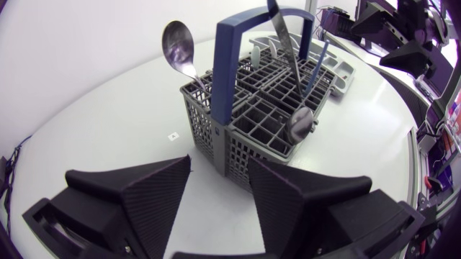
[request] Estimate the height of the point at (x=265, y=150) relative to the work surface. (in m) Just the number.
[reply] 0.12
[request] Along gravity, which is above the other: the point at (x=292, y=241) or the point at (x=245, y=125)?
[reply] point at (x=292, y=241)
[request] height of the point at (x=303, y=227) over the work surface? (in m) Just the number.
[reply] 0.18
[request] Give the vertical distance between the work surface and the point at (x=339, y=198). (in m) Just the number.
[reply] 0.19
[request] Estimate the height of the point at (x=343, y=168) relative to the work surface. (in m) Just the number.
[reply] 0.00
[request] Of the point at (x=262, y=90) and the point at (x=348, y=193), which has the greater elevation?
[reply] point at (x=348, y=193)
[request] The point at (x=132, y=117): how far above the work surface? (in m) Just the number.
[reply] 0.00
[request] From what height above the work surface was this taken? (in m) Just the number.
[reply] 0.23
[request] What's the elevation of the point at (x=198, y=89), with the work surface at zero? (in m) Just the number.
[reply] 0.12
